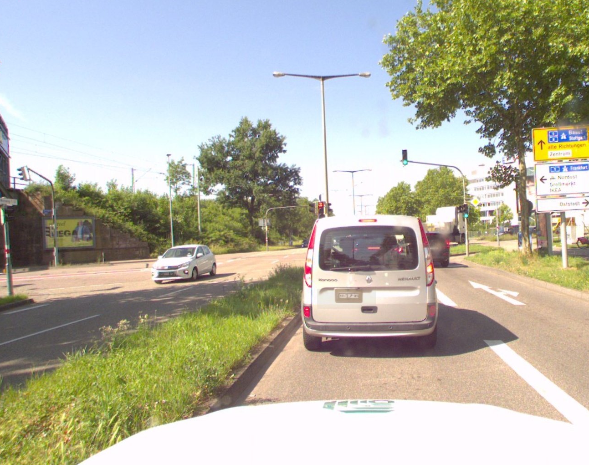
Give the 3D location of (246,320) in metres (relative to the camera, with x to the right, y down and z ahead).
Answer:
(-0.63, 1.23, 6.41)

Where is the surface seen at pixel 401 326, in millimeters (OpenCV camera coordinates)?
(1325, 1127, 5242)

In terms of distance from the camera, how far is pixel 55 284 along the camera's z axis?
22.2 m

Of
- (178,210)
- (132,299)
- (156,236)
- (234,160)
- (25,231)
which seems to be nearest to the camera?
(132,299)

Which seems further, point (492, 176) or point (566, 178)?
point (492, 176)

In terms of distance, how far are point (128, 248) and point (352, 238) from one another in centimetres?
4039

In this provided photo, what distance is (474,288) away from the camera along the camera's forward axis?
11.5 metres

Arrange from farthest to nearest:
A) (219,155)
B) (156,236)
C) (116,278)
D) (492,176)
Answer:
(219,155), (156,236), (116,278), (492,176)

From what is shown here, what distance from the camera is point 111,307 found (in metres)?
12.2

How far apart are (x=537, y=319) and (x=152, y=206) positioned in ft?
154

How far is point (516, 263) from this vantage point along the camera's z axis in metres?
17.1

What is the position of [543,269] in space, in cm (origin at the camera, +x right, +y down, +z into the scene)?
(821, 121, 1354)

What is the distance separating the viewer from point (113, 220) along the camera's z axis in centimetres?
4446

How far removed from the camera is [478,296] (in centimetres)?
990

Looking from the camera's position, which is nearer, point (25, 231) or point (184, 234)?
point (25, 231)

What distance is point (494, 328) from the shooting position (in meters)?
6.54

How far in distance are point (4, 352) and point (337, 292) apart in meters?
5.35

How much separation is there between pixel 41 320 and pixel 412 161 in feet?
61.0

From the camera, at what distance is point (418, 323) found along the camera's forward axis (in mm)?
5277

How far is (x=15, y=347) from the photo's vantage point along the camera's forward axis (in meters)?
7.71

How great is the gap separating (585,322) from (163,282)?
15.9 metres

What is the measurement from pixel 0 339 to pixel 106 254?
36.7 metres

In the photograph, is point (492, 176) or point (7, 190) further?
point (7, 190)
